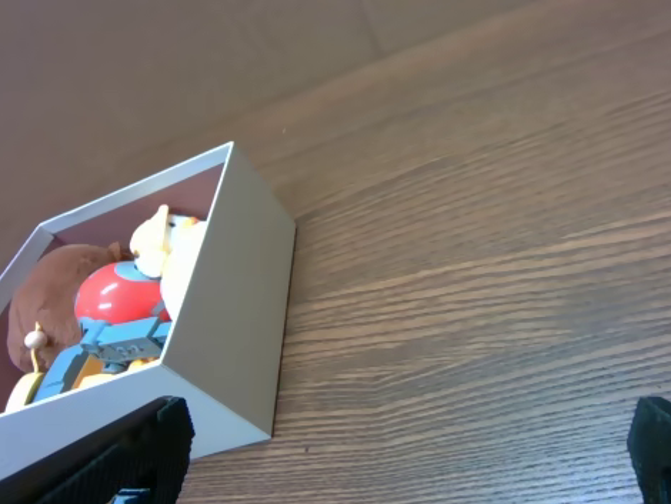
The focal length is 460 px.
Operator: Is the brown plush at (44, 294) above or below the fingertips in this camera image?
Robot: above
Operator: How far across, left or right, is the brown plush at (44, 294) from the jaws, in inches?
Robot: left: 9.8
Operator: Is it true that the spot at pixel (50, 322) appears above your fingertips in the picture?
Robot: yes
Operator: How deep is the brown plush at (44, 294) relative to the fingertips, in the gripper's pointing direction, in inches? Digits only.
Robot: 7.9
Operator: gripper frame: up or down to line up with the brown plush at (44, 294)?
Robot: down
